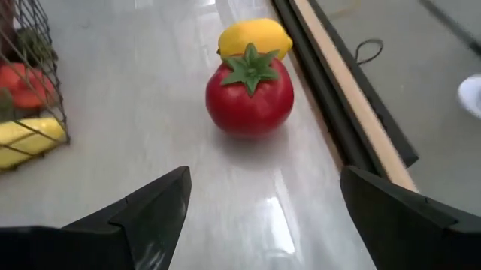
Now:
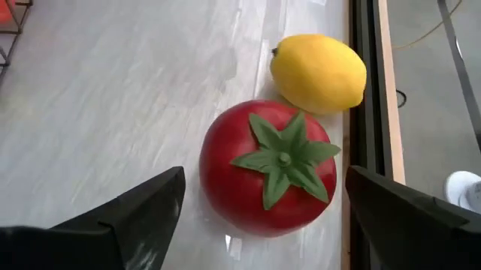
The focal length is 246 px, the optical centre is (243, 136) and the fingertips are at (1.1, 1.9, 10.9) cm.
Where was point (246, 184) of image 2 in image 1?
[234, 91]
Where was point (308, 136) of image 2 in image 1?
[258, 52]
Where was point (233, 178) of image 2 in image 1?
[225, 92]
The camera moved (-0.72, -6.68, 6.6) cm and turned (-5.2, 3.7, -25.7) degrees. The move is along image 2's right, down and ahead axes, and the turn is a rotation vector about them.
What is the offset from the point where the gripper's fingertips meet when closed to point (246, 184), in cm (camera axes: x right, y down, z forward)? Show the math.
Same point in image 1: (234, 91)
Lens distortion: small
Corrected for the turn = (234, 91) rotated by (5.2, -3.7, 25.7) degrees = (244, 65)
Shift in y = 65 - 184 = -119 px
Pixels from centre = 65 - 136 = -71 px
Depth = (focal length * move down - pixels from centre * move ahead) / shift = (246 * (-6.68) - (-71) * 6.6) / (-119) = (-1643.28 - (-468.6)) / (-119) = -1174.68 / (-119) = 9.9 cm
Right of the camera = (x - centre x) * depth / focal length = (246 - 243) * 9.9 / 246 = 0.1 cm
Down from the camera = (y - centre y) * depth / focal length = (184 - 136) * 9.9 / 246 = 1.9 cm
Offset = (right, down, depth) - fingertips = (0.1, 1.9, 9.9) - (1.1, 1.9, 10.9) = (-1.0, 0.0, -1.0) cm
Between the fingers? yes
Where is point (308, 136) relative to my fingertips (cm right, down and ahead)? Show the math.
Same point in image 1: (258, 52)
Lens distortion: small
Corrected for the turn = (258, 52) rotated by (5.2, -3.7, 25.7) degrees = (284, 40)
Shift in y = 40 - 136 = -96 px
Pixels from centre = 40 - 136 = -96 px
Depth = (focal length * move down - pixels from centre * move ahead) / shift = (246 * (-6.68) - (-96) * 6.6) / (-96) = (-1643.28 - (-633.6)) / (-96) = -1009.68 / (-96) = 10.5 cm
Right of the camera = (x - centre x) * depth / focal length = (308 - 243) * 10.5 / 246 = 2.8 cm
Down from the camera = (y - centre y) * depth / focal length = (136 - 136) * 10.5 / 246 = 0.0 cm
Offset = (right, down, depth) - fingertips = (2.8, 0.0, 10.5) - (1.1, 1.9, 10.9) = (1.7, -1.9, -0.4) cm
Between the fingers? no
